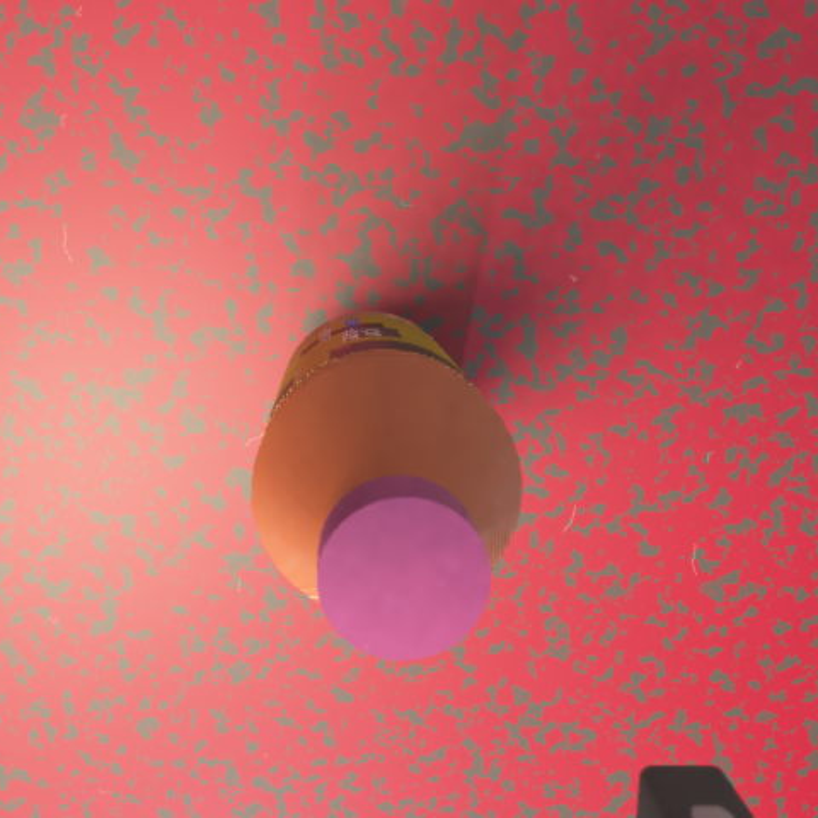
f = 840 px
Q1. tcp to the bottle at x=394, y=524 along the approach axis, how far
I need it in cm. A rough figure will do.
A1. 4

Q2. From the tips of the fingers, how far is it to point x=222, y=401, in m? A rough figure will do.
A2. 0.20

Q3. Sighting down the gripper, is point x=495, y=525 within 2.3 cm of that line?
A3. No

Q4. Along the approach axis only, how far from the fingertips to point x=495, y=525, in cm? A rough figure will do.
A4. 8

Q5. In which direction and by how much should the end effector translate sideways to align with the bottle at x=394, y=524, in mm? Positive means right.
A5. 17

